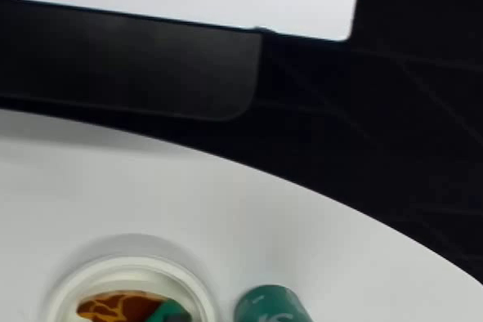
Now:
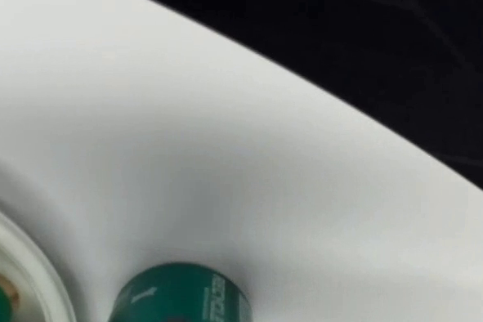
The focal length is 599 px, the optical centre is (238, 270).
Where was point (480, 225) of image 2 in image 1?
[406, 249]
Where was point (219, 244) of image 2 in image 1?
[283, 273]
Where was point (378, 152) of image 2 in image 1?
[355, 220]
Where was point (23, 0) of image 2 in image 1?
[194, 171]
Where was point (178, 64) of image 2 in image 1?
[262, 191]
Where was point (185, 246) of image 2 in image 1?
[267, 276]
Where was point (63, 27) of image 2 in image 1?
[211, 181]
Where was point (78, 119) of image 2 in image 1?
[217, 220]
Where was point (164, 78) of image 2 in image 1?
[256, 198]
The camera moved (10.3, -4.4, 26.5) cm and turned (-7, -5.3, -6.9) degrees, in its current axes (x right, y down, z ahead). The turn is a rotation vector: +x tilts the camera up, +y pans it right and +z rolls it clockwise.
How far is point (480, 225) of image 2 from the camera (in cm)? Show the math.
Match in image 1: (406, 249)
Lens distortion: small
Without the rotation = (406, 249) rotated by (7, 5.3, 6.9) degrees = (475, 198)
Shift in y = 198 - 225 = -27 px
Pixels from centre = 198 - 270 = -72 px
Depth = (focal length * move down - pixels from centre * move ahead) / shift = (599 * (-4.4) - (-72) * 26.5) / (-27) = (-2635.6 - (-1908)) / (-27) = -727.6 / (-27) = 26.9 cm
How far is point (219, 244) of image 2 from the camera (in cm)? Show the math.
Match in image 1: (283, 273)
Lens distortion: small
Without the rotation = (283, 273) rotated by (7, 5.3, 6.9) degrees = (343, 208)
Shift in x = 343 - 219 = 124 px
Pixels from centre = 343 - 238 = 105 px
Depth = (focal length * move right - pixels from centre * move ahead) / shift = (599 * 10.3 - 105 * 26.5) / 124 = (6169.7 - 2782.5) / 124 = 3387.2 / 124 = 27.3 cm
